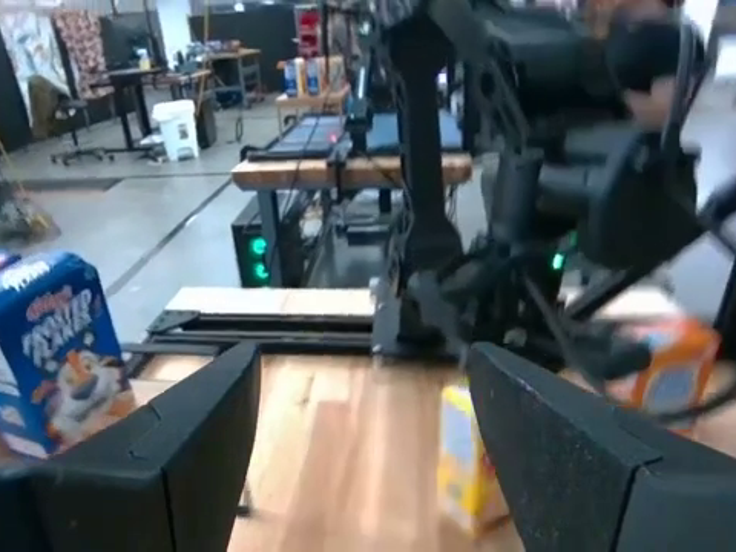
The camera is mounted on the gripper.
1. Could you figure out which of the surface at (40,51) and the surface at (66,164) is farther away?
The surface at (66,164)
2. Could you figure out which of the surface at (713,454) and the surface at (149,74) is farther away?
The surface at (149,74)
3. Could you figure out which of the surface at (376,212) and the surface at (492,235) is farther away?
The surface at (376,212)
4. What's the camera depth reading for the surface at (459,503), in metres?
Approx. 0.43 m
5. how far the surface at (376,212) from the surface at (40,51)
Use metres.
Approx. 4.13 m
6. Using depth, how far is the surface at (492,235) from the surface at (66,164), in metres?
Approx. 6.46 m
